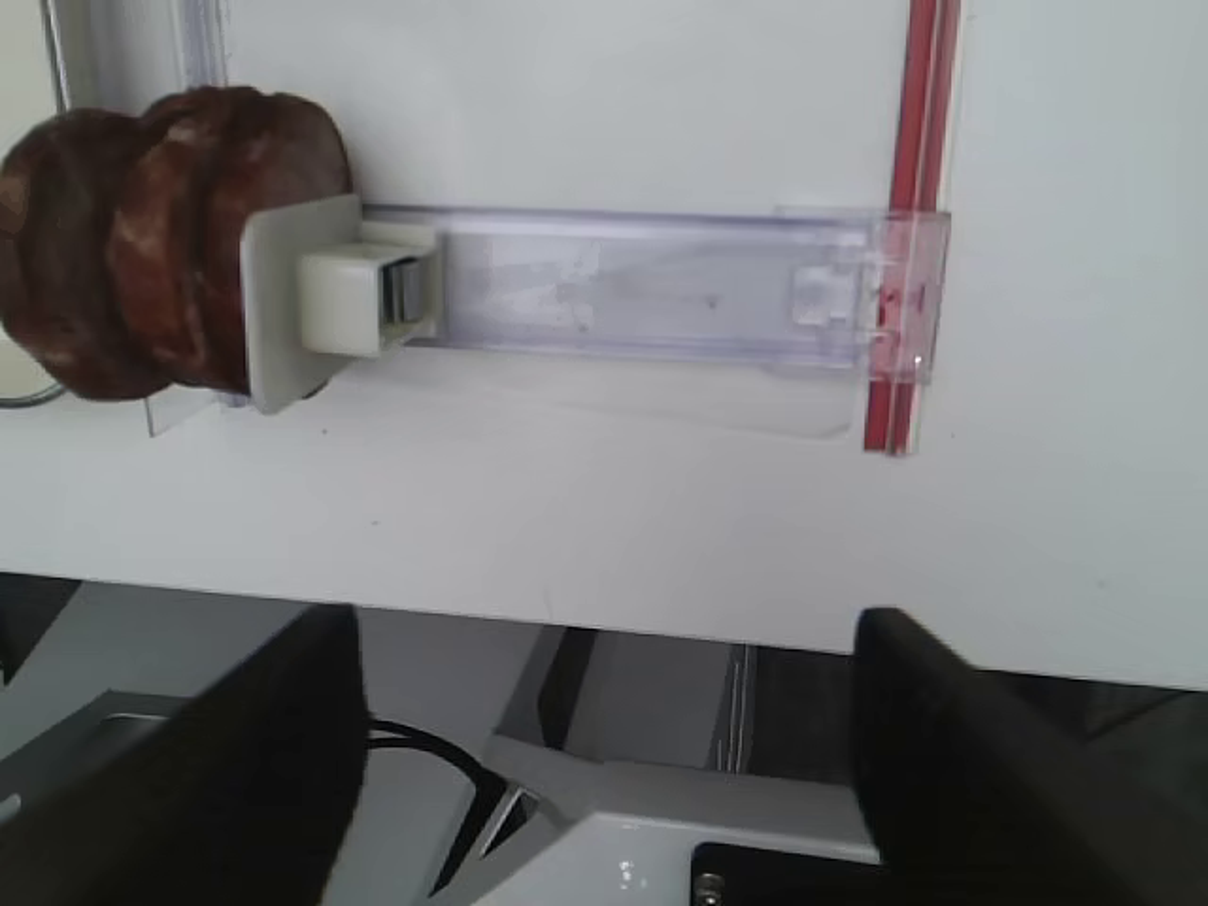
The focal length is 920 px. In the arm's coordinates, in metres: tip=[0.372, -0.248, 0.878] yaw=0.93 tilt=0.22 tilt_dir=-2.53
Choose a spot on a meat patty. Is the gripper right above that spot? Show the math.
Meat patty: pixel (65, 174)
Spot straight below the gripper: (704, 420)
Gap right in the image ≈ -0.113 m
Gap up in the image ≈ 0.059 m
Image right, in the arm's axes = (cos(yaw), sin(yaw)) = (cos(0.93), sin(0.93)) = (0.598, 0.802)
Image up, in the arm's axes = (-sin(yaw), cos(yaw)) = (-0.802, 0.598)
Move = gap right * image right + gap up * image up = -0.113 * (0.598, 0.802) + 0.059 * (-0.802, 0.598) = (-0.115, -0.055) m
Target = tip + move = (0.372, -0.248) + (-0.115, -0.055) = (0.257, -0.303) m
Distance to move = sqrt((-0.115)^2 + (-0.055)^2) = 0.127 m
Lined up (within 0.02 m)? 0.127 >= 0.02, so no
